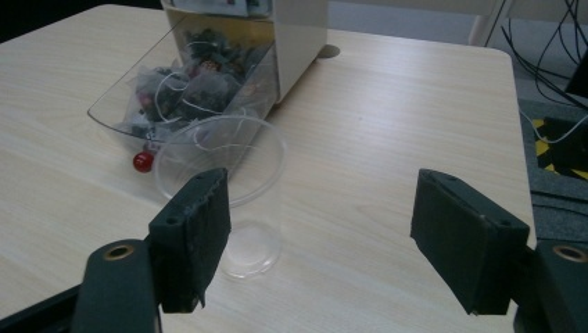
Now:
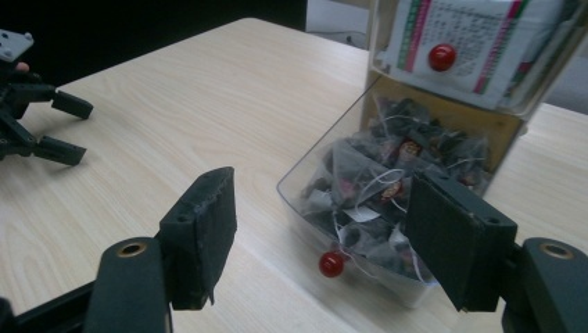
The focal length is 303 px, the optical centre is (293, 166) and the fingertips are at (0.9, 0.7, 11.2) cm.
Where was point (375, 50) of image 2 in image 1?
out of view
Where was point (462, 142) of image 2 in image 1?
[251, 54]
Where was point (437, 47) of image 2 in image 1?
out of view
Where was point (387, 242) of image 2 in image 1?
[182, 130]
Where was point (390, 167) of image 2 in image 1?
[189, 81]
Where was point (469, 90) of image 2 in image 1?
[225, 3]
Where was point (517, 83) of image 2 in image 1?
out of view
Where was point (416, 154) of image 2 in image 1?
[216, 70]
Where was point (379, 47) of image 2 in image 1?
out of view
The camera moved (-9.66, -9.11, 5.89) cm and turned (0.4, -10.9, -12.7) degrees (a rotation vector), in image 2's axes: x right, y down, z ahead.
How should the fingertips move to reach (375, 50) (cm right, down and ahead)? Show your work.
Same point in image 1: out of view, so can't triangulate
Depth ≈ 24.2 cm
Right of the camera = (x − centre x) × depth ÷ focal length = (375 − 293) × 24.2 ÷ 303 = 6.5 cm
Down from the camera = (y − centre y) × depth ÷ focal length = (50 − 166) × 24.2 ÷ 303 = -9.3 cm
Offset = (right, down, depth) − fingertips = (6.5, -9.3, 24.2) − (0.9, 0.7, 11.2) = (5.6, -10.0, 13.0) cm
Between the fingers? no
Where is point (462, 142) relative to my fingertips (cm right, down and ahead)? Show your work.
Same point in image 1: (251, 54)
Lens distortion: small
Without the rotation = (251, 54) rotated by (-0.4, 10.9, 12.7) degrees = (334, 56)
Disparity in x = 334 − 462 = -128 px
Pixels from centre = 334 − 293 = 41 px
Depth = (focal length × move right − pixels from centre × move ahead) ÷ disparity = (303 × (-9.66) − 41 × 5.89) ÷ (-128) = (-2926.98 − 241.49) ÷ (-128) = -3168.47 ÷ (-128) = 24.8 cm
Right of the camera ≈ 14.0 cm
Down from the camera ≈ -2.0 cm
Offset = (right, down, depth) − fingertips = (14.0, -2.0, 24.8) − (0.9, 0.7, 11.2) = (13.1, -2.7, 13.6) cm
Between the fingers? no
